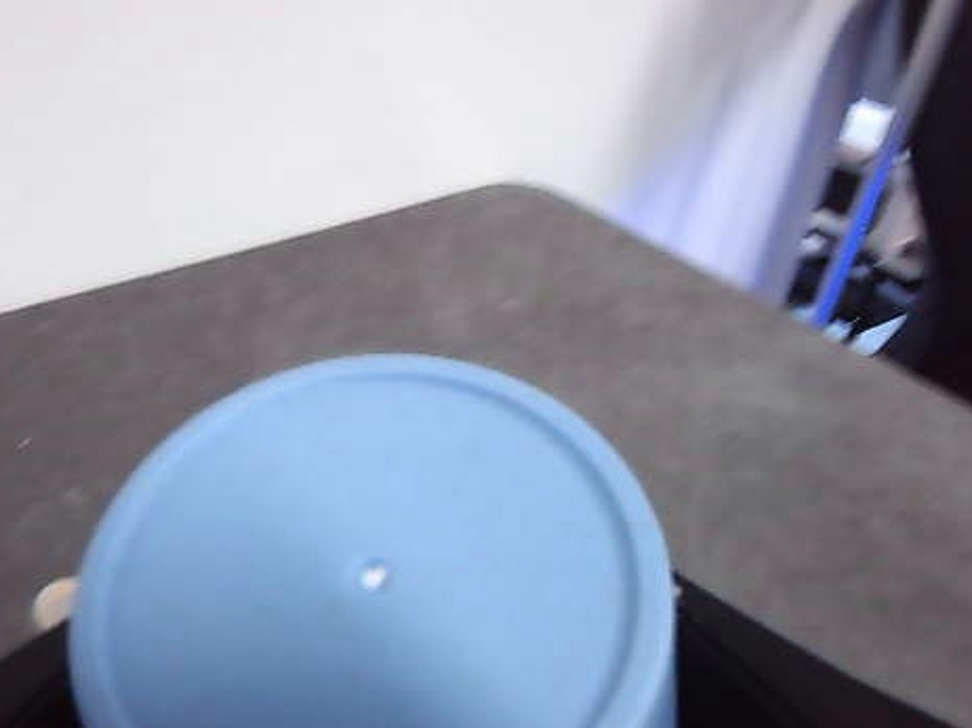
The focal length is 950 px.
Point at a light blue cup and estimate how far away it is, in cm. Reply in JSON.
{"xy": [373, 625], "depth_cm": 8.8}
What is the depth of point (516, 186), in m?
0.898
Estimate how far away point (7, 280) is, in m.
0.645
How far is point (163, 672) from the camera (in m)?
0.086
